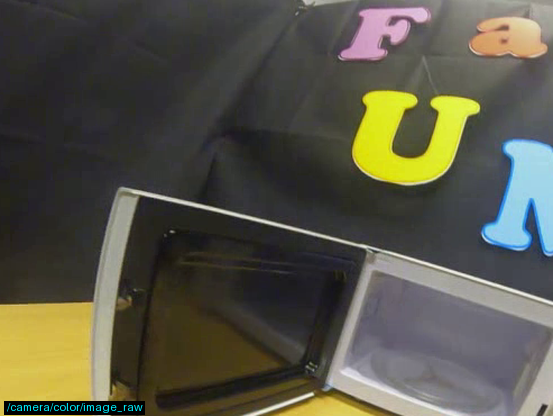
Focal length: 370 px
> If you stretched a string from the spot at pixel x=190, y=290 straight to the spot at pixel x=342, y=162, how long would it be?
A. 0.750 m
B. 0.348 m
A. 0.750 m
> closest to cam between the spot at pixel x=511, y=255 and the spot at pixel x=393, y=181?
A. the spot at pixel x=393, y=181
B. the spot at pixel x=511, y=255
B. the spot at pixel x=511, y=255
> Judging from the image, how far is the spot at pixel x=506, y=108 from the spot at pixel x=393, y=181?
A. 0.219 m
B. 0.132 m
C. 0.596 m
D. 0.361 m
D. 0.361 m
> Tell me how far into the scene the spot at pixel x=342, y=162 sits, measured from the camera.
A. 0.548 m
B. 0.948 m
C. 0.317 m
B. 0.948 m
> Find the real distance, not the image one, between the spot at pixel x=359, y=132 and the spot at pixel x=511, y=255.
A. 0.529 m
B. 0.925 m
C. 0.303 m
A. 0.529 m
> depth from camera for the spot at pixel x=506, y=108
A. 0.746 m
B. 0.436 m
A. 0.746 m
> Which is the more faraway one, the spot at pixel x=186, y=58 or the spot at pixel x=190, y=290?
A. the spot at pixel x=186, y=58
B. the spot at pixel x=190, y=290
A. the spot at pixel x=186, y=58
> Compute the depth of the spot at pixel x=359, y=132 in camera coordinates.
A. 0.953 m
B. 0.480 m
A. 0.953 m
